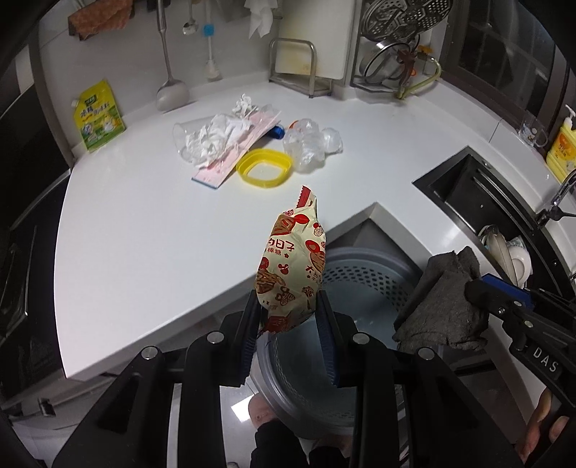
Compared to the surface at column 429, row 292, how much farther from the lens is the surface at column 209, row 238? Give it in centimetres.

9.8

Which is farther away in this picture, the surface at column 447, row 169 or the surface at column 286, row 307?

surface at column 447, row 169

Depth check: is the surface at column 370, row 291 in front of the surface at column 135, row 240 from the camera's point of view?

no

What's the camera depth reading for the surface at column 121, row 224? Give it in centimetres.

24.6

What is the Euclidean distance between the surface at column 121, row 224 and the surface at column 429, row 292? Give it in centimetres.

36.5

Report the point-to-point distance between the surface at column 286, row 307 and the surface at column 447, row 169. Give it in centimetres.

46.1

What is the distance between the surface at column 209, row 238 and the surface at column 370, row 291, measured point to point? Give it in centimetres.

29.4

